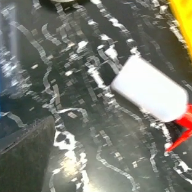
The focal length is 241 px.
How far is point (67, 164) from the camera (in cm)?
31.6
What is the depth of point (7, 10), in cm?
36.0
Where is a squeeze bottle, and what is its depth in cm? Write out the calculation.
Location: (149, 92)
Edges: (125, 63), (189, 136)
Span in pixels = sqrt((189 - 125)**2 + (136 - 63)**2) = 97 px
True span ~ 14.9 cm
Depth = focal length * true span / span in pixels = 241 * 14.9 / 97 = 37.0 cm
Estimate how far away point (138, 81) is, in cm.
33.6
